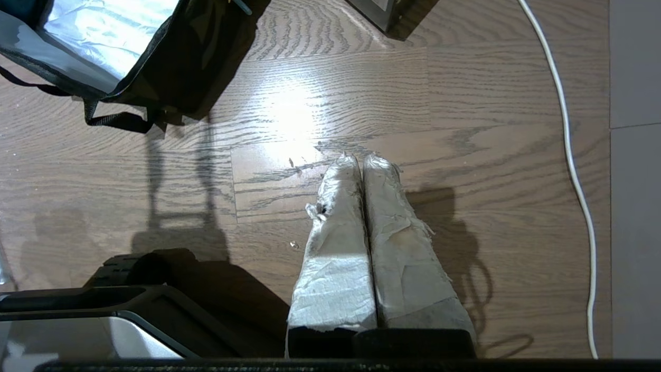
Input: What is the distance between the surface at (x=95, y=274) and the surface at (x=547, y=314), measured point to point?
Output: 699 mm
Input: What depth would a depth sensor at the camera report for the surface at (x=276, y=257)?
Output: 574 mm
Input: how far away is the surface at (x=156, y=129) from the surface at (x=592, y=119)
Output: 704 mm
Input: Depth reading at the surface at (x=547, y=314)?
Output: 556 mm
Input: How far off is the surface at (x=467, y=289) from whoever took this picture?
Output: 556 mm
